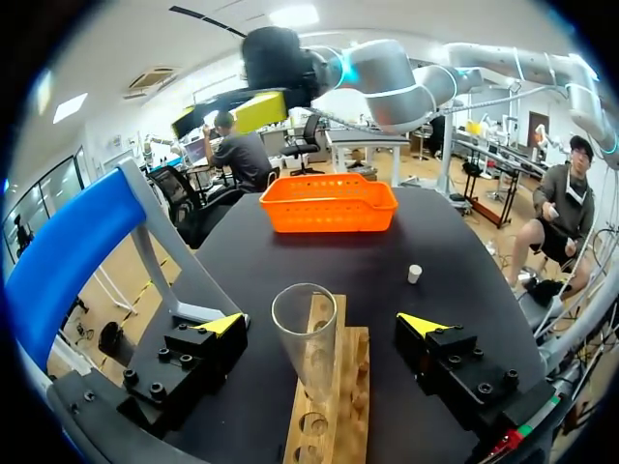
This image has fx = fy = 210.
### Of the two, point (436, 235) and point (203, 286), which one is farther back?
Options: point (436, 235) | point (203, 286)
point (436, 235)

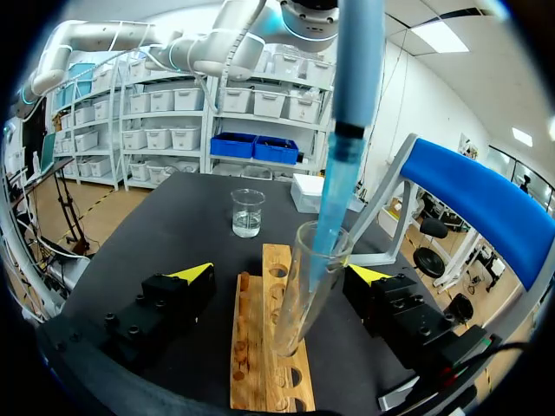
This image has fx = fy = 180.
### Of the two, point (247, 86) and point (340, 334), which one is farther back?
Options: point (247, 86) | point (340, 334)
point (247, 86)

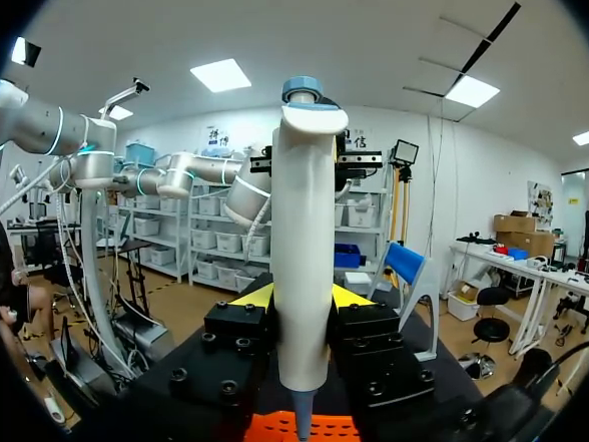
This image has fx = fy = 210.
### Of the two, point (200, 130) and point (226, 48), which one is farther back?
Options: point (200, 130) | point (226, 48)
point (200, 130)

